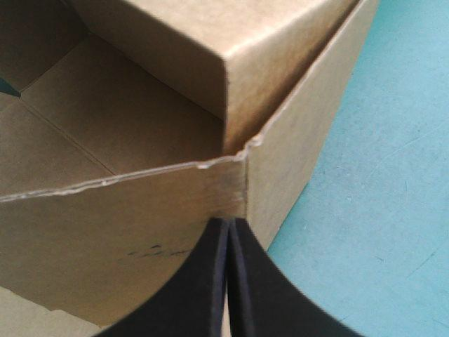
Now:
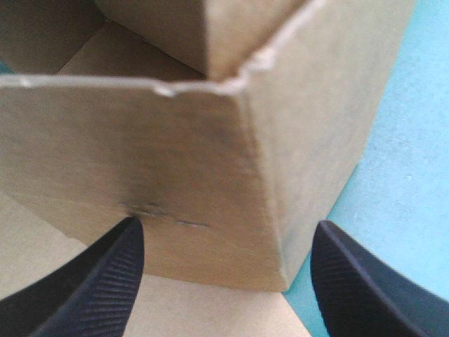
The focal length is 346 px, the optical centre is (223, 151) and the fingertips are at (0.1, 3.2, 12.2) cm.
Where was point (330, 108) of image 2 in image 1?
[289, 154]
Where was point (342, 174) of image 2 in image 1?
[294, 193]
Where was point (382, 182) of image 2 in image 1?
[327, 201]
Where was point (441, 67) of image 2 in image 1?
[380, 110]
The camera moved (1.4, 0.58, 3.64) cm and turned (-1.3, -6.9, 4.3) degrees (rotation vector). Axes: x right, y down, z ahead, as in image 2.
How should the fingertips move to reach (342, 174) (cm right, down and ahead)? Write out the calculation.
Same point in image 1: (294, 193)
Lens distortion: small
With the camera's turn undone = (294, 193) rotated by (1.3, 6.9, -4.3) degrees = (341, 179)
Parallax in y = 179 − 174 = 5 px, too small to triangulate
Depth ≈ 18.9 cm
Right of the camera = (x − centre x) × depth / focal length = (342 − 223) × 18.9 / 346 = 6.5 cm
Down from the camera = (y − centre y) × depth / focal length = (174 − 151) × 18.9 / 346 = 1.3 cm
From the fingertips = (right, down, depth) − fingertips = (6.5, 1.3, 18.9) − (0.1, 3.2, 12.2) = (6.4, -1.9, 6.7) cm
If I closed now, would that point be between the fingertips? no
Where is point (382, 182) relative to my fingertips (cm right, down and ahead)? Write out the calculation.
Same point in image 1: (327, 201)
Lens distortion: small
With the camera's turn undone = (327, 201) rotated by (1.3, 6.9, -4.3) degrees = (377, 185)
Parallax in x = 377 − 382 = -5 px, too small to triangulate
Depth ≈ 22.8 cm
Right of the camera = (x − centre x) × depth / focal length = (382 − 223) × 22.8 / 346 = 10.5 cm
Down from the camera = (y − centre y) × depth / focal length = (182 − 151) × 22.8 / 346 = 2.0 cm
From the fingertips = (right, down, depth) − fingertips = (10.5, 2.0, 22.8) − (0.1, 3.2, 12.2) = (10.4, -1.2, 10.6) cm
If I closed now, would that point be between the fingertips? no
